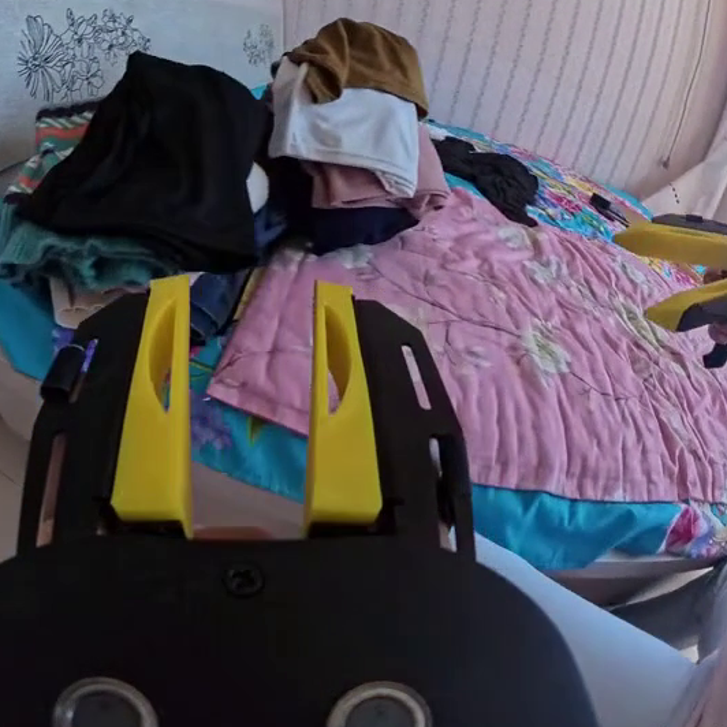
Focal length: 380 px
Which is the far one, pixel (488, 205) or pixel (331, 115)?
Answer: Pixel (488, 205).
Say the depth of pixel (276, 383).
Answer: About 17.3 inches.
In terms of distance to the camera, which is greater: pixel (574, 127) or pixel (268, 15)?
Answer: Pixel (574, 127).
